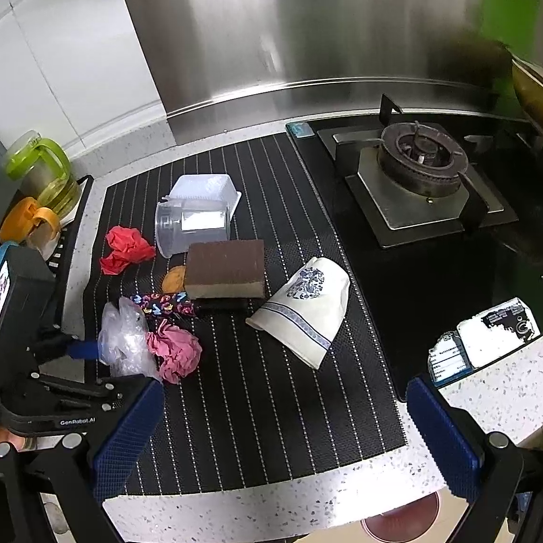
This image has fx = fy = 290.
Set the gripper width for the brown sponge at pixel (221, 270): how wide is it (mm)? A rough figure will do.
69
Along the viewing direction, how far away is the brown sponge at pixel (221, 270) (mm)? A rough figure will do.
246
